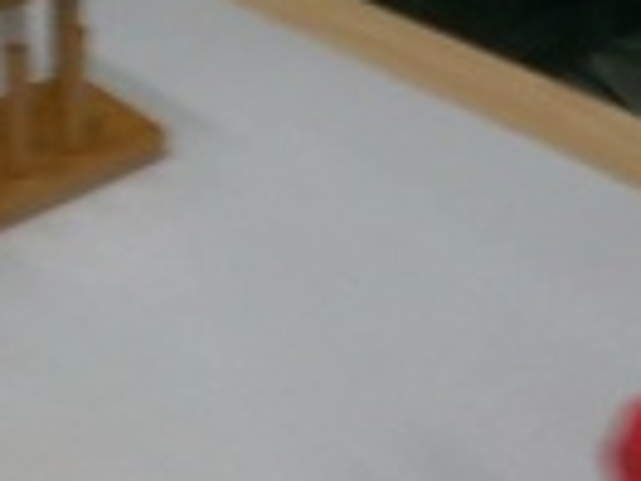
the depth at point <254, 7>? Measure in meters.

The camera is 0.643 m from point <254, 7>.

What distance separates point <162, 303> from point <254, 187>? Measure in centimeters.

It's about 8.9 cm.

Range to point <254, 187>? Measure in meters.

Close to 0.458 m.

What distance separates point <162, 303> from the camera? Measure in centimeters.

Its depth is about 38.8 cm.

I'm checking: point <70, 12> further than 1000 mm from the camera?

No

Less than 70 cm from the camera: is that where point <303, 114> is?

Yes

